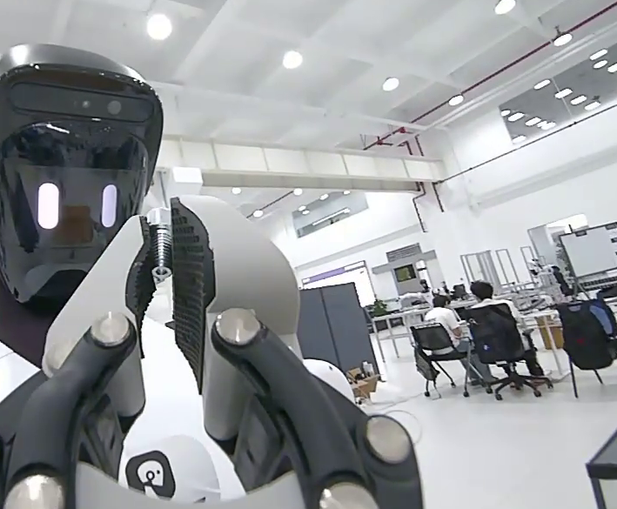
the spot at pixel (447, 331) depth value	11.2 ft.
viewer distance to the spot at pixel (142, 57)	13.2 ft.
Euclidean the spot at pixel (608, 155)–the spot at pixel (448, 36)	8.7 ft.
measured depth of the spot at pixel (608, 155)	20.3 ft.
